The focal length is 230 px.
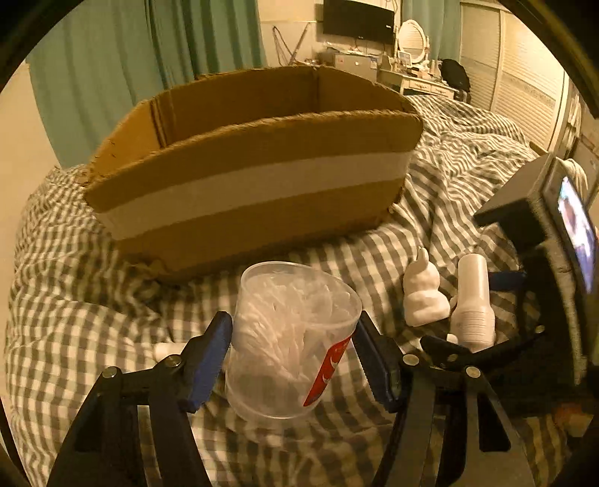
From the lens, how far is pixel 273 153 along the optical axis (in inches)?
5.27

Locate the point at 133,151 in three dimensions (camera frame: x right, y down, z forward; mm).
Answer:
(-172, -115, 191)

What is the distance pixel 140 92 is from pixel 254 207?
1.698 meters

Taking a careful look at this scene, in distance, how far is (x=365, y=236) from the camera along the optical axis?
0.244 meters

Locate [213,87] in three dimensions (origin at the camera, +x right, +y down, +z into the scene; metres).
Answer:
(-0.110, -0.242, 0.251)

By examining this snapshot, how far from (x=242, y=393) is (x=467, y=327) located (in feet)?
0.524

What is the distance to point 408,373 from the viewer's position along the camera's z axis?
0.218 ft

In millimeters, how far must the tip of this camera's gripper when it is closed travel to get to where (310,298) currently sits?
28

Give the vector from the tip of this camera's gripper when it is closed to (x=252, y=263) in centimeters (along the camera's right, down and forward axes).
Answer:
(-3.8, -2.8, 9.8)

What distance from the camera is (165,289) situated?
0.212 metres

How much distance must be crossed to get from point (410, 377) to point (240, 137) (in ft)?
0.465

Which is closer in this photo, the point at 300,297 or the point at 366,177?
the point at 300,297

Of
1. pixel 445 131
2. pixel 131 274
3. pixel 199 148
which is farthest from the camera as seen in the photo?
pixel 445 131

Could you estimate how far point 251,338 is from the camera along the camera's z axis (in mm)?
92

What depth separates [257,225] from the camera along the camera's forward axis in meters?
0.180

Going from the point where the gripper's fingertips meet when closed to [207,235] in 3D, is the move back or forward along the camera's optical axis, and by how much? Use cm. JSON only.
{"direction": "forward", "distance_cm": 3.7}

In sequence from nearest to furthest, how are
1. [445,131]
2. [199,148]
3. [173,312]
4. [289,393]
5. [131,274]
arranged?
1. [289,393]
2. [199,148]
3. [131,274]
4. [173,312]
5. [445,131]

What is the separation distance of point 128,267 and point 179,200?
103 mm

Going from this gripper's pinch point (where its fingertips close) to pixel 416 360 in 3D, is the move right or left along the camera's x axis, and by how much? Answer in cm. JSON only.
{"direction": "right", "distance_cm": 4.8}

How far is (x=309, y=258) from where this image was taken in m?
0.231

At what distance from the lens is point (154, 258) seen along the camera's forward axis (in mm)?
164

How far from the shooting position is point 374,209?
8.72 inches

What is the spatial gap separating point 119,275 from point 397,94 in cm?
31.8

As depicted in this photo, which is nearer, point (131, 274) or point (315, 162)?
point (315, 162)

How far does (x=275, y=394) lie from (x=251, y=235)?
4.96 inches

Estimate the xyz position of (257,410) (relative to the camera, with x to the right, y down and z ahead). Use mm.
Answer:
(-17, 78, 98)

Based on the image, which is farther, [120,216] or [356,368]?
[356,368]
